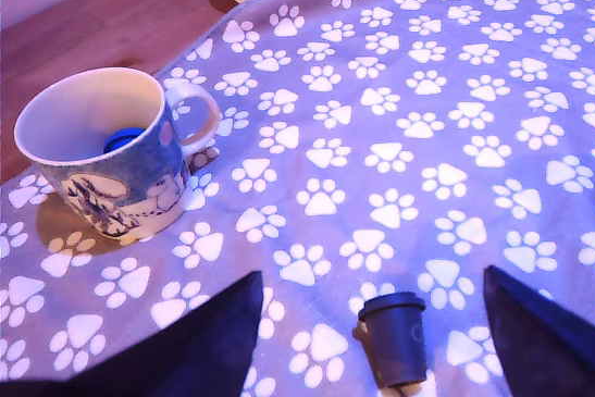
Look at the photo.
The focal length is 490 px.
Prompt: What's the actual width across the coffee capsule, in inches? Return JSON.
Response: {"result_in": 1.1}

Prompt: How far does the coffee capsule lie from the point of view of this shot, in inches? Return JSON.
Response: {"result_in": 9.6}

